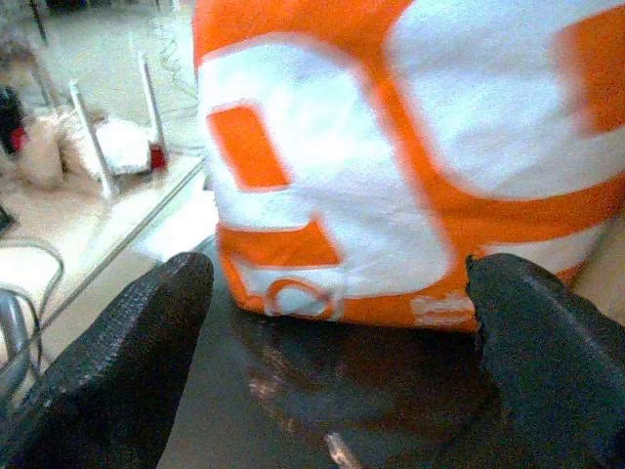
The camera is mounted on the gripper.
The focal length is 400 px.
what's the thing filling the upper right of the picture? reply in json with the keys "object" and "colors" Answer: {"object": "printed bag or piece of fabric", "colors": ["orange", "white"]}
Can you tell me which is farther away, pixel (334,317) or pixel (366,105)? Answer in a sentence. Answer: Of pixel (334,317) and pixel (366,105), the one sitting further away is pixel (334,317).
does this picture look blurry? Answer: yes, it's pretty blurry
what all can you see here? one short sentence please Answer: there's an orange and white bag or cloth, two dark gripper fingers, a shiny dark surface, and a pale surface with some cables and blurry clutter on the left.
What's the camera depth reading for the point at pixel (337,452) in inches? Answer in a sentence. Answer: In this image, the depth of the point at pixel (337,452) is roughly 11.1 in.
